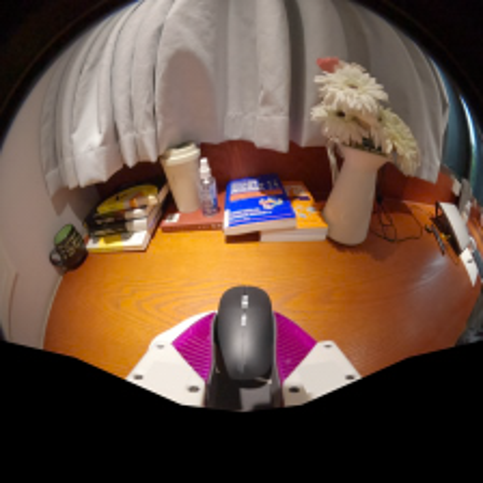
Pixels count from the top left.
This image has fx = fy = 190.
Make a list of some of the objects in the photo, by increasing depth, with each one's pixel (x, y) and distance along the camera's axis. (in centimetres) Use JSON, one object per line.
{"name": "white flower", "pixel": [339, 126], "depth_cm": 22.5}
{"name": "white vase", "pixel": [348, 210], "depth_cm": 34.3}
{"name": "orange book", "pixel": [311, 225], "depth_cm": 38.2}
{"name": "clear spray bottle", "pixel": [208, 190], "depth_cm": 39.1}
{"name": "blue book", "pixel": [253, 203], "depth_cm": 41.9}
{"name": "red book", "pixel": [173, 221], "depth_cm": 43.8}
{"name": "black cable", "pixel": [380, 210], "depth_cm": 48.7}

